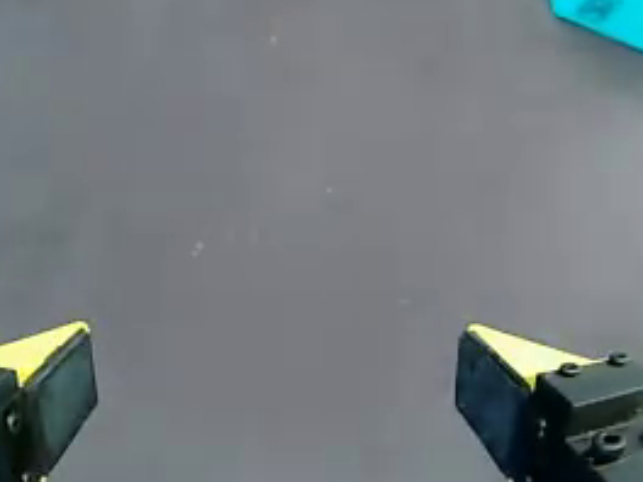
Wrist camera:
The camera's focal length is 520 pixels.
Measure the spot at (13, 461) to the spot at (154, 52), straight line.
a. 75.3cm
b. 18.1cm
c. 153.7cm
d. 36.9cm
d
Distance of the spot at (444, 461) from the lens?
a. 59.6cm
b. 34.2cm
b
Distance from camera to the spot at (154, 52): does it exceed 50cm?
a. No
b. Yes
a
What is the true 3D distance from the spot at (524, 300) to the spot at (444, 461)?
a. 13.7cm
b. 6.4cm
a
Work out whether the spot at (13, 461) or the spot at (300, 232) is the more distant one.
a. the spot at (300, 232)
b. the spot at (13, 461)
a
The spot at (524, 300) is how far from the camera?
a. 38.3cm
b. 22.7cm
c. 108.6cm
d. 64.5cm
a
